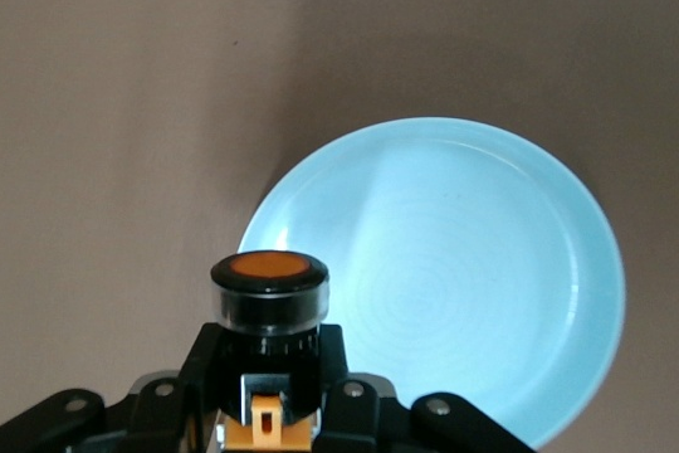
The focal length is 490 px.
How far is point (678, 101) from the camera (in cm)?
22.4
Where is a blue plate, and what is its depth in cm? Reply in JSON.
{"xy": [472, 267], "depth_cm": 23.7}
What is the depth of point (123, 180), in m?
0.244
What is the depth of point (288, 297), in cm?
12.9
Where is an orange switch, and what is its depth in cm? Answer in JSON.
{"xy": [269, 310], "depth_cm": 12.9}
